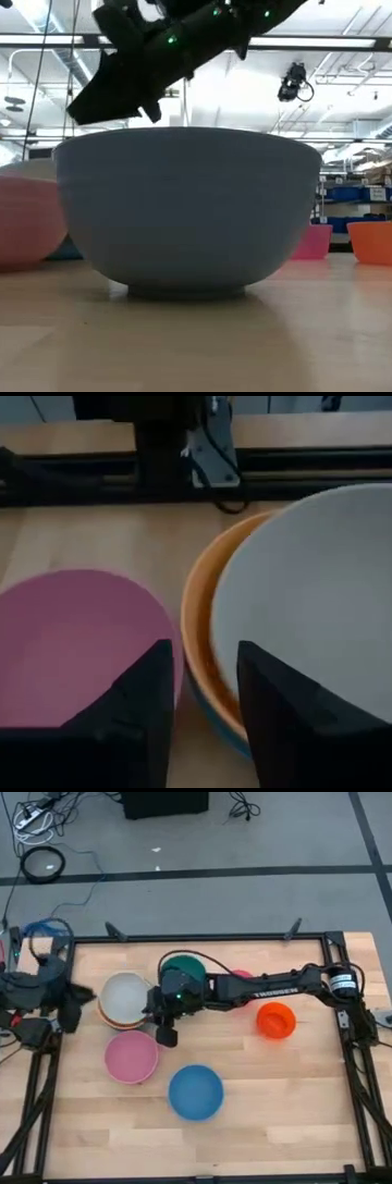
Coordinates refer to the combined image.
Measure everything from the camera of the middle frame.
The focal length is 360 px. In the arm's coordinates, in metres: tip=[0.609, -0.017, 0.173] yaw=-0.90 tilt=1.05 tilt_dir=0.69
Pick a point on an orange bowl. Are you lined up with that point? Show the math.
Orange bowl: at (197, 641)
Spot straight below the gripper: (190, 778)
Offset right in the image ≈ 0.005 m
Offset up in the image ≈ 0.052 m
Image right, in the arm's axes = (cos(yaw), sin(yaw)) = (cos(-0.90), sin(-0.90)) = (0.622, -0.783)
Image up, in the arm's axes = (-sin(yaw), cos(yaw)) = (0.783, 0.622)
Move = offset right × image right + offset up × image up = 0.005 × (0.622, -0.783) + 0.052 × (0.783, 0.622) = (0.044, 0.028) m
New position = tip + move = (0.609, -0.017) + (0.044, 0.028) = (0.653, 0.011) m
Distance to move = √(0.044² + 0.028²) = 0.052 m
Lined up (within 0.02 m)? 0.052 ≥ 0.02, so no
